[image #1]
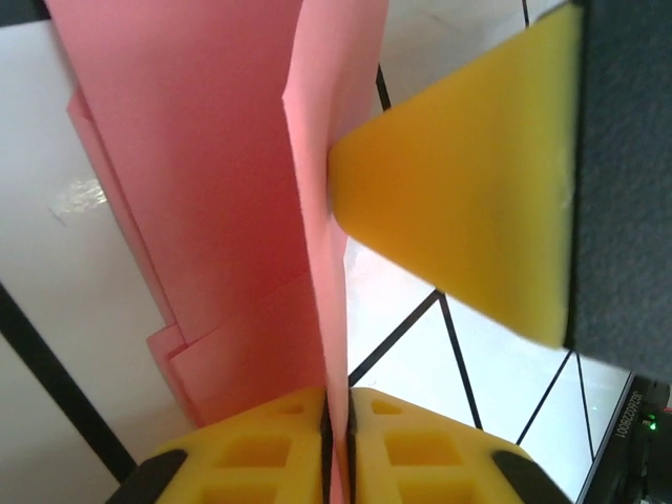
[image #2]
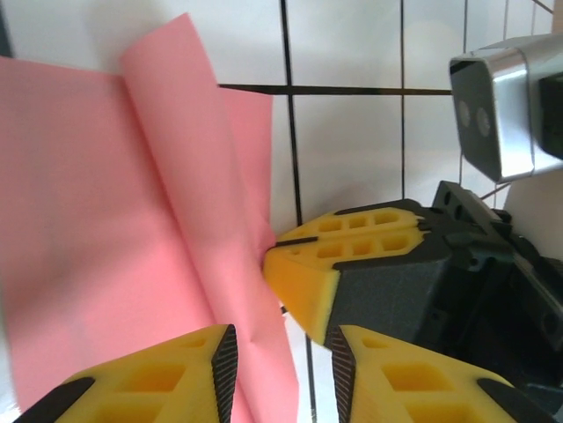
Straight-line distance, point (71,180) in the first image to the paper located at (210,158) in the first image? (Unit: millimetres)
26 mm.
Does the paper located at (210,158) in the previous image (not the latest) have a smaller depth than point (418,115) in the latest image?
Yes.
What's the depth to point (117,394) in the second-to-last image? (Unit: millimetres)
76 mm.
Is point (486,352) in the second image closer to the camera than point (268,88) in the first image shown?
No.
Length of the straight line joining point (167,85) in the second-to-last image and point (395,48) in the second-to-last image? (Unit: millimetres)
70 mm.
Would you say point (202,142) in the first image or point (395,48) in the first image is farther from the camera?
Point (395,48) in the first image.
